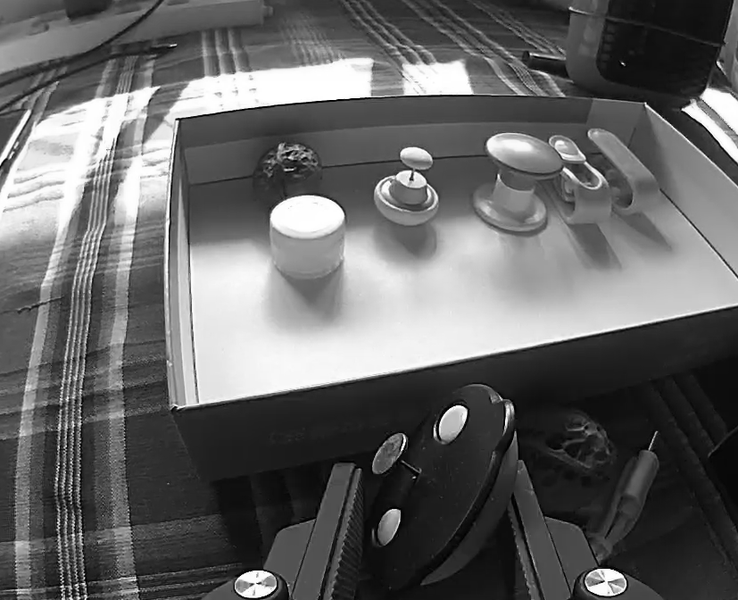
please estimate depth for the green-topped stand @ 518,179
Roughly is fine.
Around 8 in.
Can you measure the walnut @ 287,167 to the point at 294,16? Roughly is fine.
Around 12 in.
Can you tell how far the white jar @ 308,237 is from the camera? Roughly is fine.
Looks like 7 in.
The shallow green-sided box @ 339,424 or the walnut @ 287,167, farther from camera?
That's the walnut.
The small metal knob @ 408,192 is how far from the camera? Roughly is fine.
Around 8 in.
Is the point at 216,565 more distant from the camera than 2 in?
yes
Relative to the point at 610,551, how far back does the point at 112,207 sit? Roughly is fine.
My estimate is 4 in.
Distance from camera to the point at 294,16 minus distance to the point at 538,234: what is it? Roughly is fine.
It's 8 in farther away.
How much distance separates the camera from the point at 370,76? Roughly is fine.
About 13 in from the camera.
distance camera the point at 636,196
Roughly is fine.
Depth: 9 in.
